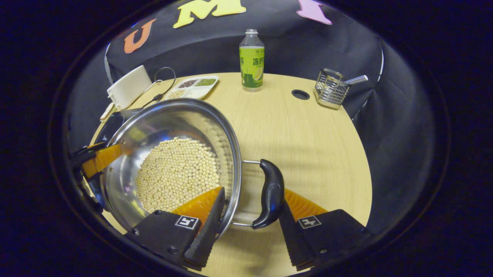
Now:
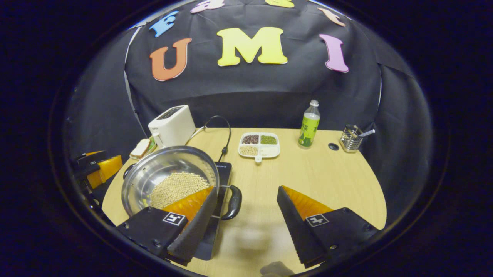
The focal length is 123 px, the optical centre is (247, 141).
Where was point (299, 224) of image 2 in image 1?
on the gripper
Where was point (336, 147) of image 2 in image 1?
[305, 96]
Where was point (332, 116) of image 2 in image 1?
[314, 67]
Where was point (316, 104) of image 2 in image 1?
[253, 31]
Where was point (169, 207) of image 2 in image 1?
on the gripper
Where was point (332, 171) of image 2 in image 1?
[278, 125]
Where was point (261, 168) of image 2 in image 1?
hidden
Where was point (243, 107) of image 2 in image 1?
[196, 57]
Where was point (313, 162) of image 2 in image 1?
[249, 110]
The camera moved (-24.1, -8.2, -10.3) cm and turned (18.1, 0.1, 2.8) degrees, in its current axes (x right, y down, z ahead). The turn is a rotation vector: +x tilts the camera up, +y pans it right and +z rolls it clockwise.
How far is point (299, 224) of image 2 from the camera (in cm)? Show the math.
Same point in image 1: it moves with the camera, so can't triangulate
Depth by eye ≈ 7.0 cm
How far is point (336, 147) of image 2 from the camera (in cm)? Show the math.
Same point in image 1: (305, 96)
Lens distortion: too large to triangulate
Depth by eye ≈ 46.3 cm
